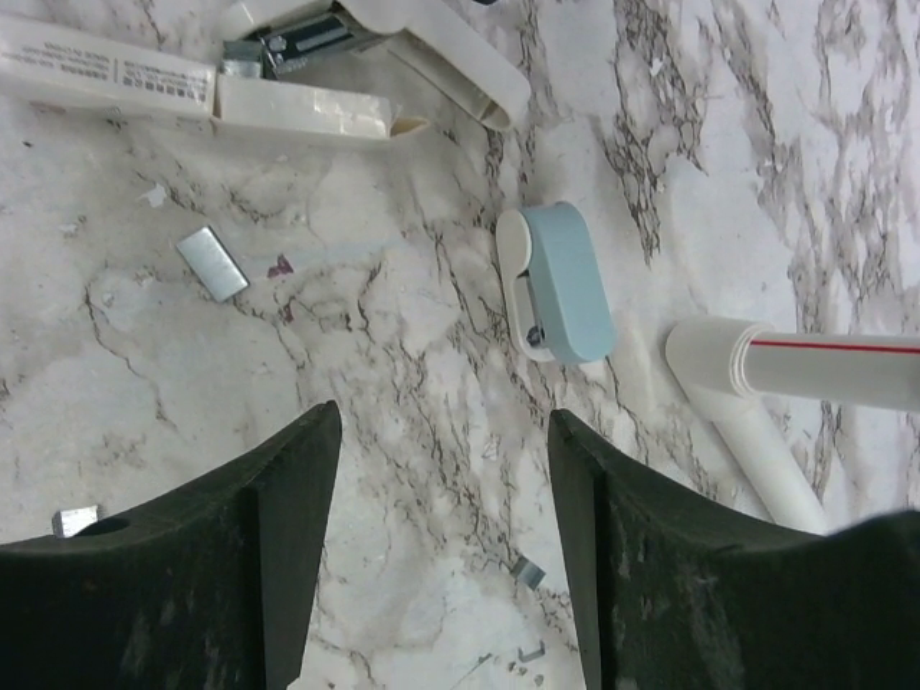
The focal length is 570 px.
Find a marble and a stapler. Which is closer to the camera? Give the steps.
Marble: pixel (729, 144), depth: about 28.7 cm
Stapler: pixel (561, 322), depth: about 21.1 cm
Comparison: 21.1 < 28.7
Closer to the camera: stapler
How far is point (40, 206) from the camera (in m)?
0.175
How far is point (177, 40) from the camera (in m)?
0.185
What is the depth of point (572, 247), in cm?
21.5
